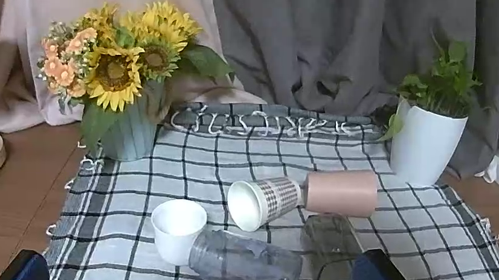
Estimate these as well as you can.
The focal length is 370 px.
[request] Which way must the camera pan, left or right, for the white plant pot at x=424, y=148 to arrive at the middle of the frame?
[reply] right
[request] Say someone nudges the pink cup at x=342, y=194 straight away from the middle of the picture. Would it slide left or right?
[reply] right
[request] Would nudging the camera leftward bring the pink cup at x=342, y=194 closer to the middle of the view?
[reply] no
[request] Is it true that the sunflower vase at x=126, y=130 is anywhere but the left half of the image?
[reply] no
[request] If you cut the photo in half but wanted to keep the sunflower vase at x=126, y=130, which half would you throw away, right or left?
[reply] right
